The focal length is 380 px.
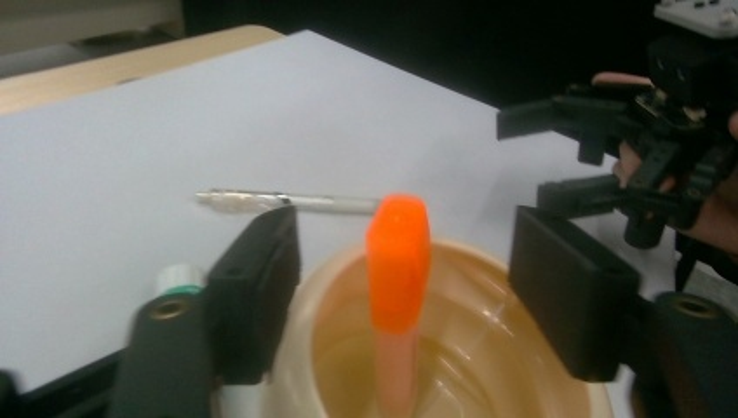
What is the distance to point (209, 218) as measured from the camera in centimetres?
25.5

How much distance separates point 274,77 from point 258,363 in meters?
0.399

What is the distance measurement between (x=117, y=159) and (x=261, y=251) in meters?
0.268

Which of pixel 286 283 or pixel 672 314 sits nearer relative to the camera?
pixel 672 314

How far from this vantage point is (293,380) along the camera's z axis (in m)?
0.094

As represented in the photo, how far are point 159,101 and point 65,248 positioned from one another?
17.7 centimetres

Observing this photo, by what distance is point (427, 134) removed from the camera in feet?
1.278

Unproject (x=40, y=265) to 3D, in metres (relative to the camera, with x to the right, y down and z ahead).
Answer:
(-0.183, 0.031, 0.209)

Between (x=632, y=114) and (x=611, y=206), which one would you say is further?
(x=632, y=114)

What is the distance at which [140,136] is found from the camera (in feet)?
1.004

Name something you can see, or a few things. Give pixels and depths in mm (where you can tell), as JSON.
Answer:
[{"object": "pen", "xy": [288, 201]}, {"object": "marker", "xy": [397, 262]}, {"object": "holder", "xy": [453, 349], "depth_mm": 173}]

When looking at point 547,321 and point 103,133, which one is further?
point 103,133

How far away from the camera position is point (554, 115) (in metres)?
0.274

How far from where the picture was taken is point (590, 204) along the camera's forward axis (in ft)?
0.661

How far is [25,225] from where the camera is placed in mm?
226

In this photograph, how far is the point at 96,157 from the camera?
279 mm

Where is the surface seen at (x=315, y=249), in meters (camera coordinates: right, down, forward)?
(-0.036, 0.027, 0.252)

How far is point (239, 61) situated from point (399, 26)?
436mm
